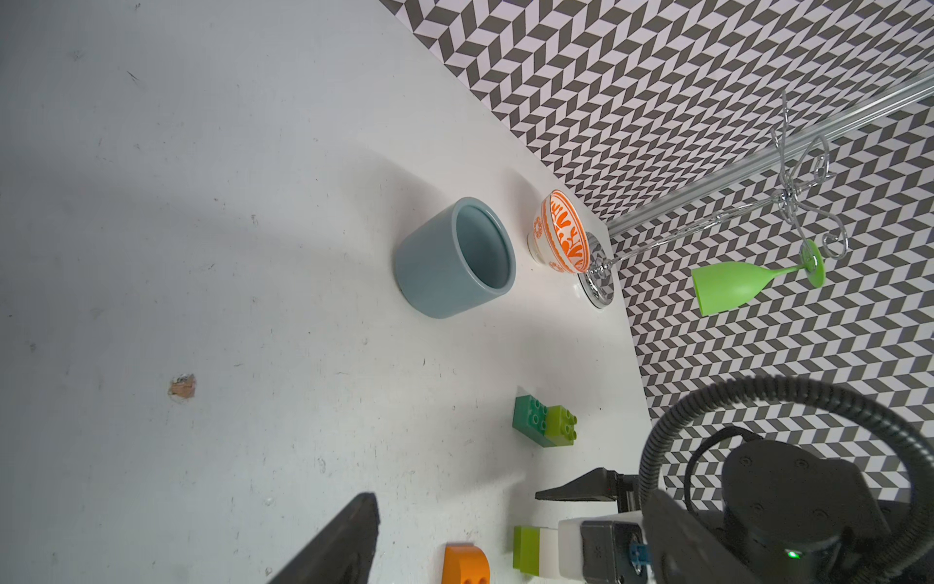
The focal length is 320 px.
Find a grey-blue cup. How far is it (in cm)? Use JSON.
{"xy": [455, 258], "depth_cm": 23.6}
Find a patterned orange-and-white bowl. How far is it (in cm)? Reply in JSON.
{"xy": [556, 248], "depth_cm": 43.4}
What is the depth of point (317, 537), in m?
0.07
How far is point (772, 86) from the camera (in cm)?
56.4
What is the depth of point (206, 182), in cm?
18.8
